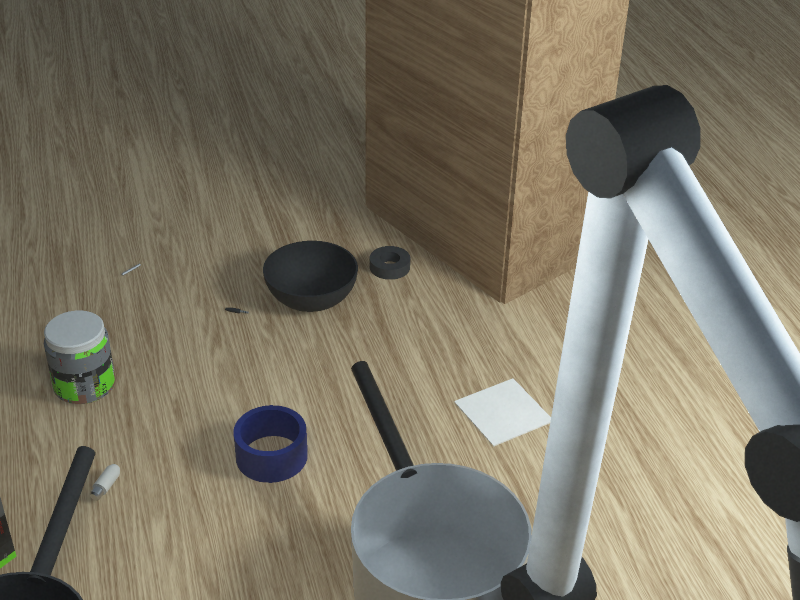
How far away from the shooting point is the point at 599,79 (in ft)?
5.595

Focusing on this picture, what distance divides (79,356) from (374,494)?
18.45 inches

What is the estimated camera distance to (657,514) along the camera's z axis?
4.929 feet

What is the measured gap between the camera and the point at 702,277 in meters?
0.845

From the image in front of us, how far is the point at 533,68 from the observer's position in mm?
1599

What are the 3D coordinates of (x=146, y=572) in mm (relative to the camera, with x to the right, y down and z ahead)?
(-299, 322, 1416)

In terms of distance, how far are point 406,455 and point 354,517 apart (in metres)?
0.112

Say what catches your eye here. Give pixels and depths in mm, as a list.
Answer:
- plug (105, 481): 1506 mm
- pot (432, 524): 1464 mm

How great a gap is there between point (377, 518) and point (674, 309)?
0.658 metres

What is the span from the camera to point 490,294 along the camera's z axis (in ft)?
6.061

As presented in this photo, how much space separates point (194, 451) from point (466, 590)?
0.414m

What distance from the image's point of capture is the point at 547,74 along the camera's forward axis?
5.330 feet

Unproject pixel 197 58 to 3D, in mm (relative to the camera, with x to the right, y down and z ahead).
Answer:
(-415, -495, 2461)

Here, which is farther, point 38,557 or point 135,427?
point 135,427

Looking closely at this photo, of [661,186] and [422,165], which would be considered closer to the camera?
[661,186]

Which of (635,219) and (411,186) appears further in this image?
(411,186)

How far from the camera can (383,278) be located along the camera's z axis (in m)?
1.878

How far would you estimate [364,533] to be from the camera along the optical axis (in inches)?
54.91
